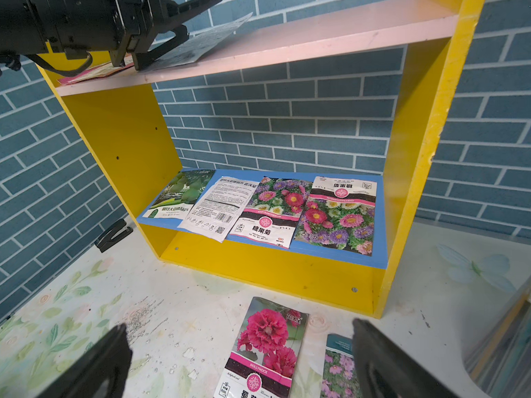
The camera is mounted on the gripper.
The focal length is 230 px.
The gripper tips — how far from the blue-lidded jar near x=497, y=367? Roughly is fine. Don't use digits.
Thirty-nine centimetres.
